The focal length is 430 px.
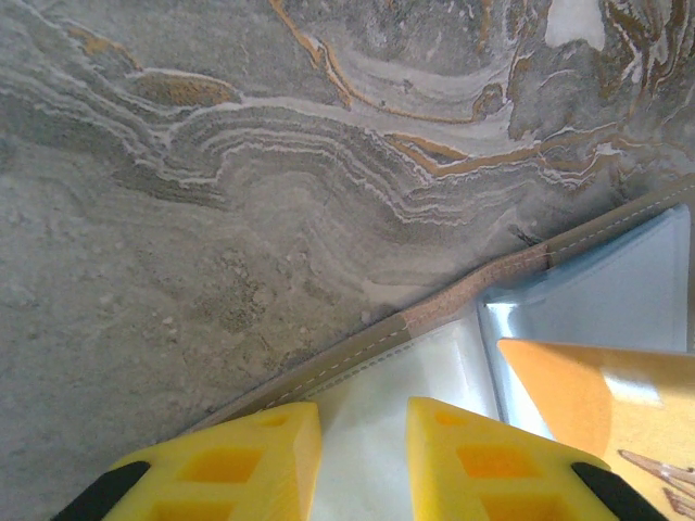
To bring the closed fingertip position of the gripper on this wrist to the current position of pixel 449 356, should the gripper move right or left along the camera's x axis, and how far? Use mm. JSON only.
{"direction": "right", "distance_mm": 22}

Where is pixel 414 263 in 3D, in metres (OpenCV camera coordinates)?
(0.014, 0.000, 0.099)

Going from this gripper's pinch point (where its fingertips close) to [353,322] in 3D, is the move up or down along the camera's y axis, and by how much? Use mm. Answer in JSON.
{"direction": "up", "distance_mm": 21}

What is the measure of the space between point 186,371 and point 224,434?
16 millimetres

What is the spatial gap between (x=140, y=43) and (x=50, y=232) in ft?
0.11

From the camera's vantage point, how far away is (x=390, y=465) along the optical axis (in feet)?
0.34

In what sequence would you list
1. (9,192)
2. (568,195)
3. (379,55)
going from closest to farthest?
(9,192)
(379,55)
(568,195)

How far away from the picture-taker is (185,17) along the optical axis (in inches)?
2.67

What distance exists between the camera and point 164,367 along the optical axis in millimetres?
79

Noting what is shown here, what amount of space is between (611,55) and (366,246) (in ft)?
0.28

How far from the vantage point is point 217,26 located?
0.07m

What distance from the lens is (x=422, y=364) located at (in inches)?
4.03

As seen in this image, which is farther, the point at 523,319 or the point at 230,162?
the point at 523,319

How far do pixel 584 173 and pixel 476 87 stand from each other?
0.04 metres

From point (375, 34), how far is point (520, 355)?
74 millimetres

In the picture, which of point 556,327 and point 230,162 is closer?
point 230,162

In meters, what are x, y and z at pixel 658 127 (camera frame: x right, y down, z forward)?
(0.092, -0.040, 0.127)

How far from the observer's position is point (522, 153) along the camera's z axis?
0.11 metres

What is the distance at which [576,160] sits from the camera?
0.376ft

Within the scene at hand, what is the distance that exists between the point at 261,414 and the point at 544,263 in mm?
82

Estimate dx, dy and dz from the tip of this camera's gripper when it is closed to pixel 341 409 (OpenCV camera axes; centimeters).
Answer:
(-0.4, -0.2, 0.3)

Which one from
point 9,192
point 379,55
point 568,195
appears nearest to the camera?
point 9,192

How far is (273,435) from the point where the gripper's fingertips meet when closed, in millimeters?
26

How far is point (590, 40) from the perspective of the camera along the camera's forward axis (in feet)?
0.35

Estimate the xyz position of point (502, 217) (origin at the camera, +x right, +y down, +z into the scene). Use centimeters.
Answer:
(3.8, -1.1, 10.8)

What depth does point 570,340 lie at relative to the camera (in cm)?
10.4

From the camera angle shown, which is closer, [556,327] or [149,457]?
[149,457]
